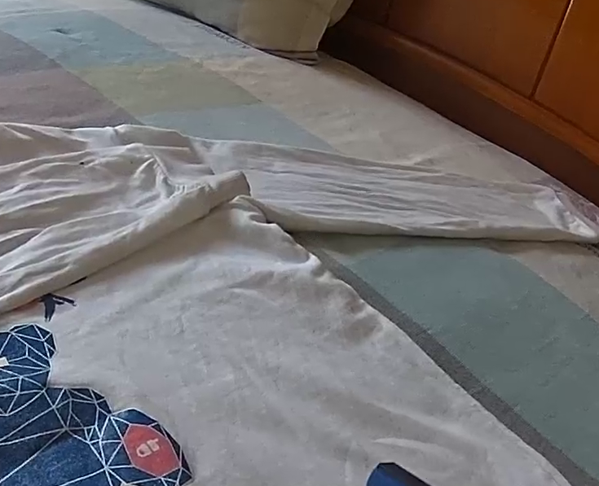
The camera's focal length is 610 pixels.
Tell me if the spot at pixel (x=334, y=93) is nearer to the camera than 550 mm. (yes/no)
No
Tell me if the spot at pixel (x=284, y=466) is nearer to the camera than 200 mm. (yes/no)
No
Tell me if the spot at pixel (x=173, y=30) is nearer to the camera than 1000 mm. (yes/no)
Yes
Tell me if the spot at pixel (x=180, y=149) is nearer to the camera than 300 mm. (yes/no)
No
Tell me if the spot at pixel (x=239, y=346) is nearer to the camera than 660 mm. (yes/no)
Yes
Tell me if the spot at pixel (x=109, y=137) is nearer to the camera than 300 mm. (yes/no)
No
